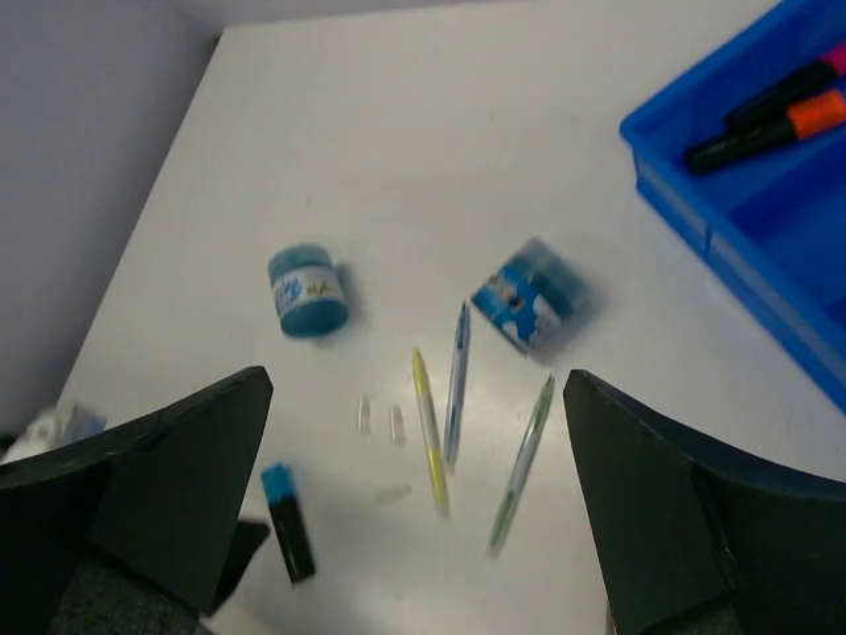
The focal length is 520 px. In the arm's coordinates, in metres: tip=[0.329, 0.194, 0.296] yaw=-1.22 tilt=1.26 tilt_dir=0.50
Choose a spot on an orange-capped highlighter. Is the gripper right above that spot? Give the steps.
Orange-capped highlighter: at (792, 121)
Going straight down, the gripper lands at: (591, 459)
Gap right in the image ~ 0.170 m
Gap up in the image ~ 0.229 m
Image right, in the arm's axes = (cos(yaw), sin(yaw)) = (cos(-1.22), sin(-1.22)) = (0.344, -0.939)
Image up, in the arm's axes = (-sin(yaw), cos(yaw)) = (0.939, 0.344)
Move = gap right * image right + gap up * image up = 0.170 * (0.344, -0.939) + 0.229 * (0.939, 0.344) = (0.274, -0.081) m
Target = tip + move = (0.329, 0.194) + (0.274, -0.081) = (0.603, 0.113) m
Distance to move = sqrt(0.274**2 + (-0.081)**2) = 0.286 m
Lined up (within 0.02 m)? 0.286 >= 0.02, so no
